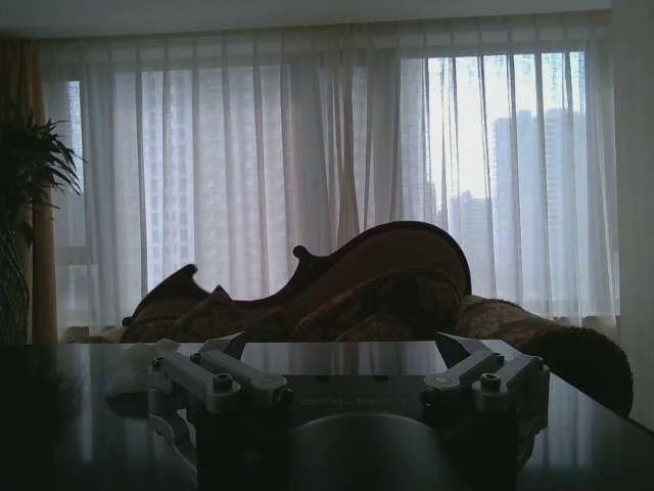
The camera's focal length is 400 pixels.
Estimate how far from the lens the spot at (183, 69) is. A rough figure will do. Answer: 2.5 meters
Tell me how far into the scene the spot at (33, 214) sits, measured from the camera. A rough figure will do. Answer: 2.4 meters
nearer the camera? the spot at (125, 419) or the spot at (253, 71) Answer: the spot at (125, 419)
